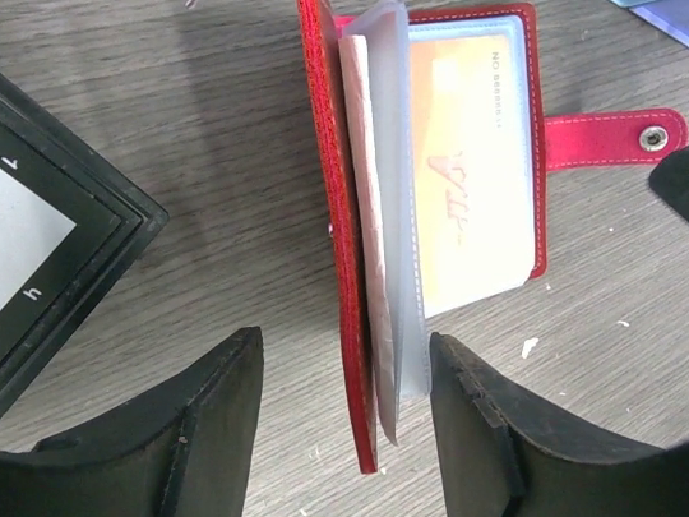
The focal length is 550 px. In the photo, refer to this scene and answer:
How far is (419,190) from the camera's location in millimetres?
178

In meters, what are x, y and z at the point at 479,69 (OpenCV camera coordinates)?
(0.044, -0.062, 0.181)

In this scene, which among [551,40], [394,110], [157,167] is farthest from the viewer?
[551,40]

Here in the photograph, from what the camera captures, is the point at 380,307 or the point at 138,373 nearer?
the point at 380,307

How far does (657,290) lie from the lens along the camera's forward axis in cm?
27.8

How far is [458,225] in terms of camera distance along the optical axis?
18.7 cm

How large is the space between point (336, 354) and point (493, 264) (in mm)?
64

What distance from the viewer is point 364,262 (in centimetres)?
12.0

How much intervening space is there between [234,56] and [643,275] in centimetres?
22.1

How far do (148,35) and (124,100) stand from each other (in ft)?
0.06

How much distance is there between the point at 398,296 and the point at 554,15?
0.504ft

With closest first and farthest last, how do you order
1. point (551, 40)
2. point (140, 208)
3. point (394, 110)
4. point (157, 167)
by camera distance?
point (394, 110)
point (140, 208)
point (157, 167)
point (551, 40)

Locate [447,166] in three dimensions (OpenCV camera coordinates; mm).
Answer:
(34, -30, 181)

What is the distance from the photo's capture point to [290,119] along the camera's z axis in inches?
6.62

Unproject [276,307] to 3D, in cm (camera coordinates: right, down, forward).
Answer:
(-2.2, 1.6, 17.7)

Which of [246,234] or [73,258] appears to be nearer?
[73,258]

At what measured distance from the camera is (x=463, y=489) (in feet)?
0.33

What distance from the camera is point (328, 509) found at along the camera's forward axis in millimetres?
202

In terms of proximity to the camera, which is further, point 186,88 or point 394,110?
point 186,88

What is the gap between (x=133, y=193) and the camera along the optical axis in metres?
0.13

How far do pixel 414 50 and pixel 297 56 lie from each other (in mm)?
35

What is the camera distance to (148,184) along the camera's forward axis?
15.2 cm

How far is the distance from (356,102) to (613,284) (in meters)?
0.20
